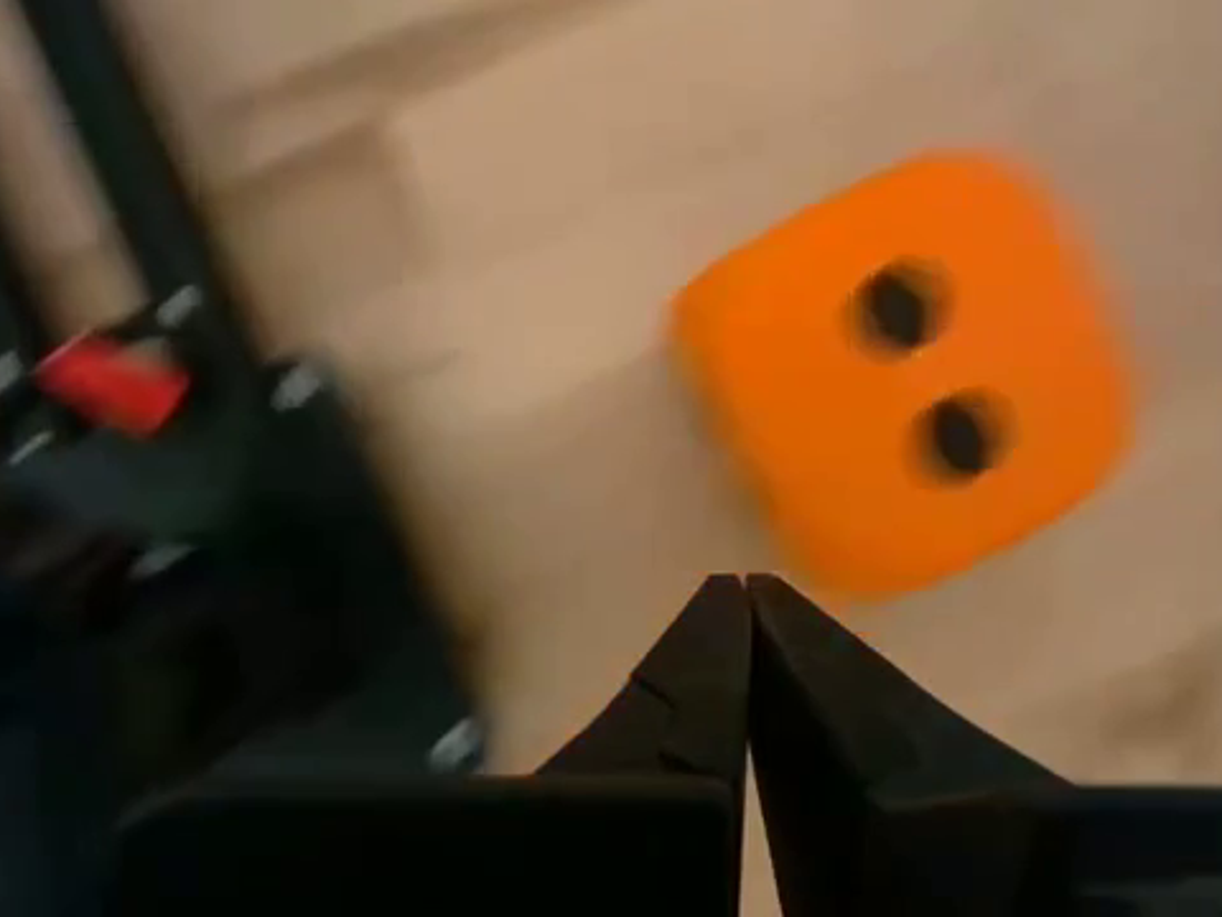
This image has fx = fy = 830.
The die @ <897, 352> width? approx. 7.7 centimeters
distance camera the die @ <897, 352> approx. 15.6 centimeters
